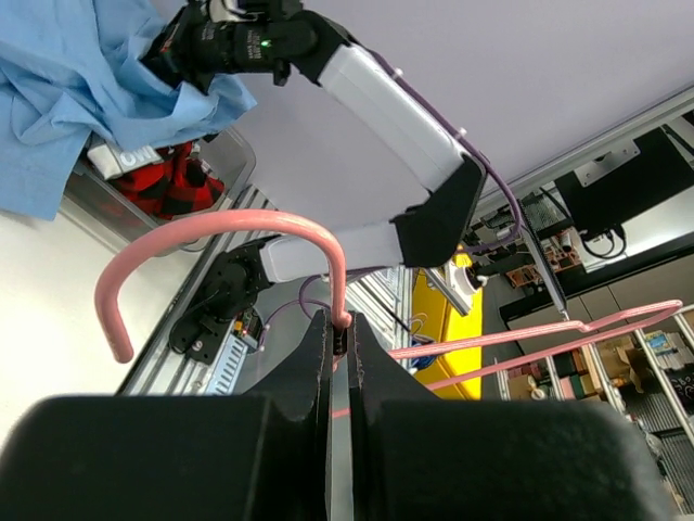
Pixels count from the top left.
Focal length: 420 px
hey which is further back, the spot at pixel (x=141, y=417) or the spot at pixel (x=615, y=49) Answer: spot at pixel (x=615, y=49)
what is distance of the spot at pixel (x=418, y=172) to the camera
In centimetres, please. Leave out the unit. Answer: 45.7
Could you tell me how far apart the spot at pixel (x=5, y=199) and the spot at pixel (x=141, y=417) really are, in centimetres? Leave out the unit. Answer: 56.8
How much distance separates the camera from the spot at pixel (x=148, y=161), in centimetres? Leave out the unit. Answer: 53.0
